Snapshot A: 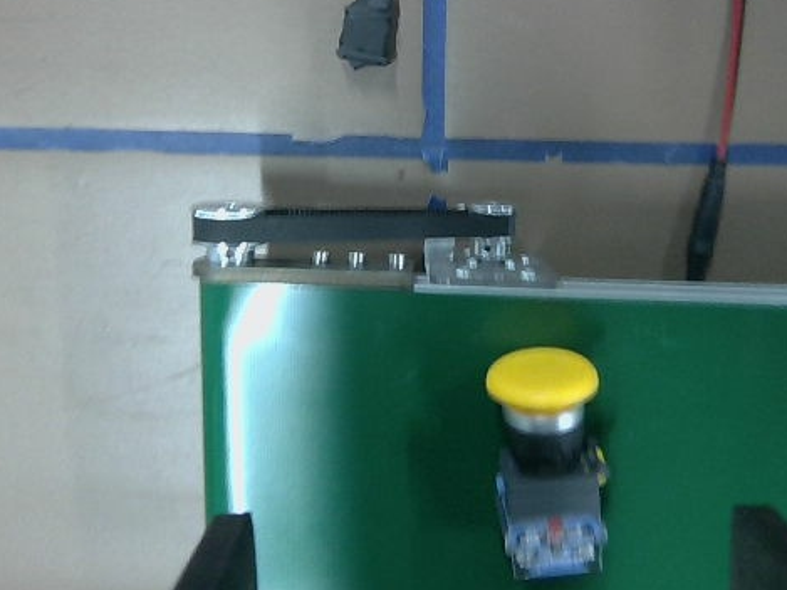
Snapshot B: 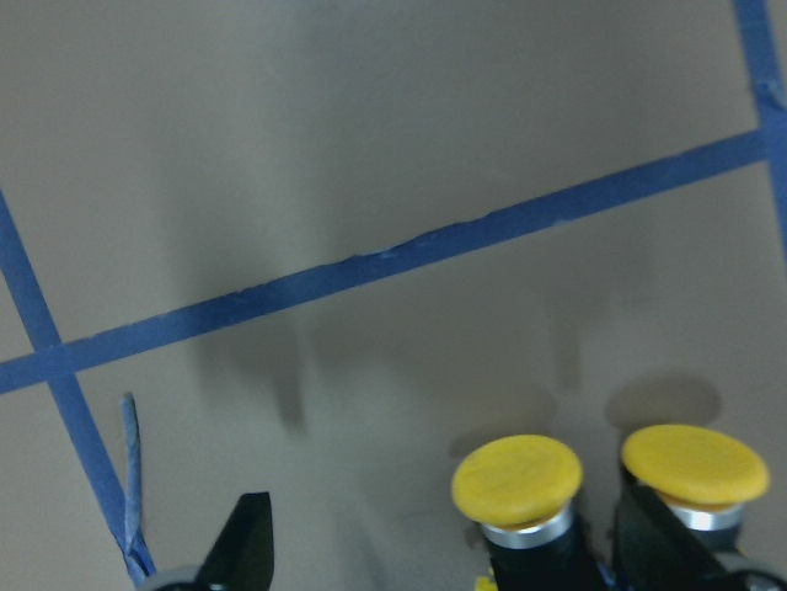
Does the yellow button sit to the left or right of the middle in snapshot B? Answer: Right.
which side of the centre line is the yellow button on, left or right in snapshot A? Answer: Right.
